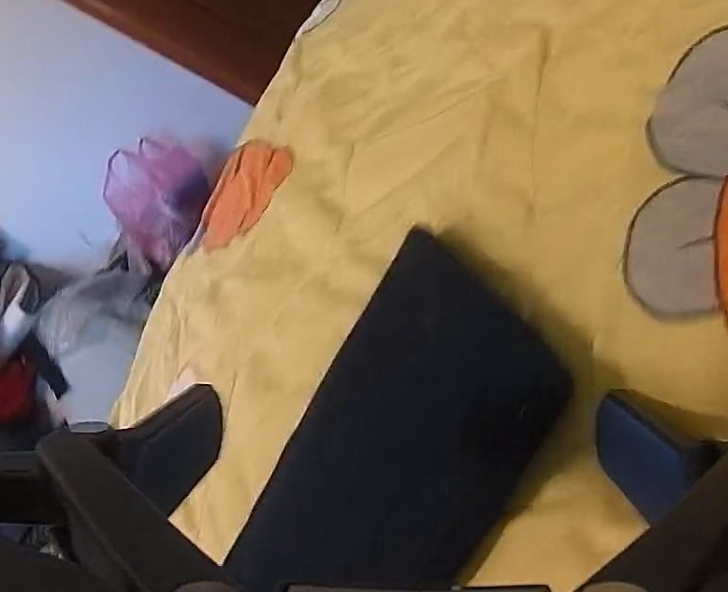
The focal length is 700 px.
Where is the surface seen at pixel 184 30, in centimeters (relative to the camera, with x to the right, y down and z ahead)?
(-56.4, -80.4, 199.0)

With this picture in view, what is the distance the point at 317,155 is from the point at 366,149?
5.7 cm

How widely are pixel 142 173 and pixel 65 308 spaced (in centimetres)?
42.3

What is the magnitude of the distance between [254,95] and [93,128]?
20.71 inches

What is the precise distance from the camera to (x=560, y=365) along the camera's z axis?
136 millimetres

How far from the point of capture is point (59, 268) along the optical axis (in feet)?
6.922

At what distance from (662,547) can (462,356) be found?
0.083 meters

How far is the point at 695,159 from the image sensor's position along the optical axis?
0.123 metres

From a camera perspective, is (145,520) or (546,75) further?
(546,75)

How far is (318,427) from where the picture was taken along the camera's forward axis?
0.479 feet

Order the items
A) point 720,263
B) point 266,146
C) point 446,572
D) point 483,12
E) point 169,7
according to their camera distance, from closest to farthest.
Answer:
point 720,263, point 446,572, point 483,12, point 266,146, point 169,7

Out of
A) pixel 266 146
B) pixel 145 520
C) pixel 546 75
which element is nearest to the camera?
pixel 145 520

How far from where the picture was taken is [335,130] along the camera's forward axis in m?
0.317

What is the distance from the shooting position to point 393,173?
24.3 cm

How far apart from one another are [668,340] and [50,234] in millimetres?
2234

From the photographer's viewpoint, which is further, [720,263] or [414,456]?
[414,456]

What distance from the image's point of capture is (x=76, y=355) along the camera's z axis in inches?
66.75

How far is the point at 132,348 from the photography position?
5.650 ft

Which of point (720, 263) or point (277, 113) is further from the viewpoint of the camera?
point (277, 113)

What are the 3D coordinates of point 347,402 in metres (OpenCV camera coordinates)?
(-0.004, 0.023, 0.148)

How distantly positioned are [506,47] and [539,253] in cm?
8.4

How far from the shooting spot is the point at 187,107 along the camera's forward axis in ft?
6.916

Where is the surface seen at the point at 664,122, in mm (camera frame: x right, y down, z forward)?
(64, -36, 135)
